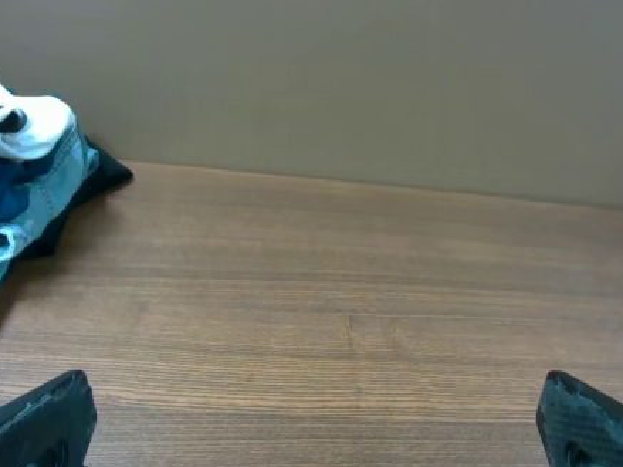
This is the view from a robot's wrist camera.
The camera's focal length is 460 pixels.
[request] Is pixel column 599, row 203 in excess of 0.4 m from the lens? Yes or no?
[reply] yes
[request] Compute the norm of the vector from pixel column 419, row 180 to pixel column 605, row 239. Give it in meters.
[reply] 0.251
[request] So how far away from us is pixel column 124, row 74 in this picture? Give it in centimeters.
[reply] 55.2
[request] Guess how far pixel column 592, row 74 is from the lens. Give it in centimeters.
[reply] 57.3
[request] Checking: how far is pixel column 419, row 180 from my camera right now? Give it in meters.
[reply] 0.645
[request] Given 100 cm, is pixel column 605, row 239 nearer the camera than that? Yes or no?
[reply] yes
